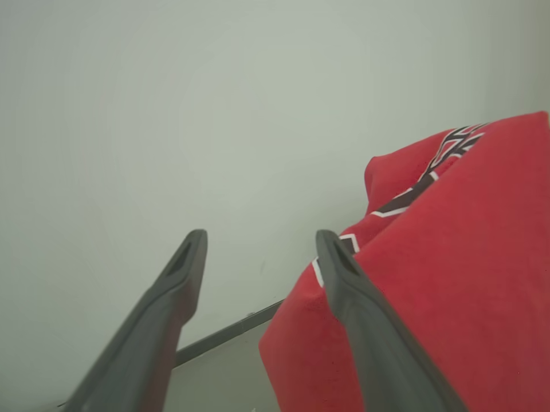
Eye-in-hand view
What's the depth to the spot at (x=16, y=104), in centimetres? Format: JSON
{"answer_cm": 46.5}

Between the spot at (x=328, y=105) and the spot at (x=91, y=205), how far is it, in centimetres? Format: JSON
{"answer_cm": 62.6}

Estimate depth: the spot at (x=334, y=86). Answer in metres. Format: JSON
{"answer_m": 0.750}

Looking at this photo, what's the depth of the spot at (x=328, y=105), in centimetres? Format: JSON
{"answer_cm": 76.0}

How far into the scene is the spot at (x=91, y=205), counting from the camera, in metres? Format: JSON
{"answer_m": 0.574}

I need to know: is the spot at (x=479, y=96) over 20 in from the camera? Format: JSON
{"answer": true}

